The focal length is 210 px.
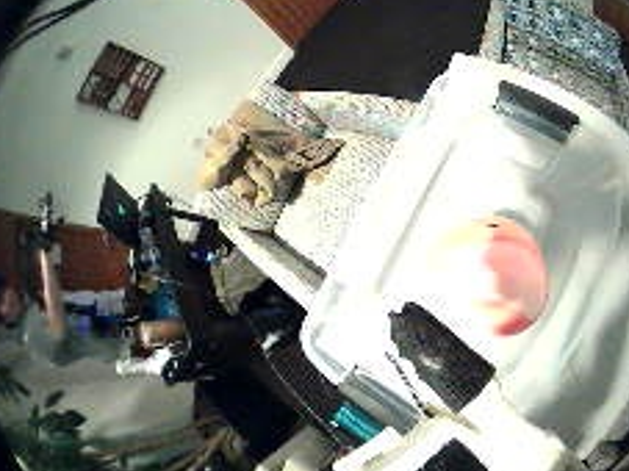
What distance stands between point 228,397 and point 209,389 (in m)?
0.140

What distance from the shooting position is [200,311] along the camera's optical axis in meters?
0.704

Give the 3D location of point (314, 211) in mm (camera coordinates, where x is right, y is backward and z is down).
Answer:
(-1, -919, -104)

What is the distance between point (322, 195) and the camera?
0.906 meters

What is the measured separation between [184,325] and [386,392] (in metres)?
0.675

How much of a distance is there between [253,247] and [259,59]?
2.351m

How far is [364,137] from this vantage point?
2.748 feet

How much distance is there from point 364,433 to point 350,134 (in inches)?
42.50

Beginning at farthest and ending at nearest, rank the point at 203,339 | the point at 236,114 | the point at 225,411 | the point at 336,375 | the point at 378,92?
the point at 378,92 → the point at 225,411 → the point at 236,114 → the point at 203,339 → the point at 336,375

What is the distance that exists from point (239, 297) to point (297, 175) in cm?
78.1

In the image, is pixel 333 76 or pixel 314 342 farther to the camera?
pixel 333 76

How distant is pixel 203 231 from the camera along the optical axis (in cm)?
217.7

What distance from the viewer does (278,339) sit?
108.4 centimetres

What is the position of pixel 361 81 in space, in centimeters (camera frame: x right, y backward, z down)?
(36.9, -148.8, -130.0)

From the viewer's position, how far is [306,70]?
1907 mm

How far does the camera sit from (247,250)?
880mm

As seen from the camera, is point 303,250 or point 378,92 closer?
point 303,250

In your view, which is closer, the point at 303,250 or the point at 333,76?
the point at 303,250

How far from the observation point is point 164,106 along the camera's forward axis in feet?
5.117

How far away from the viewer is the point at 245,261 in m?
1.211

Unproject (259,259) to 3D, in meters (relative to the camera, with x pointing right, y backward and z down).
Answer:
(-0.225, -0.833, 0.094)

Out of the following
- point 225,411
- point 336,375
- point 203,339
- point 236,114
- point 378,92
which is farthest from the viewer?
point 378,92

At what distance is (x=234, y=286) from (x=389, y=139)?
113.4cm
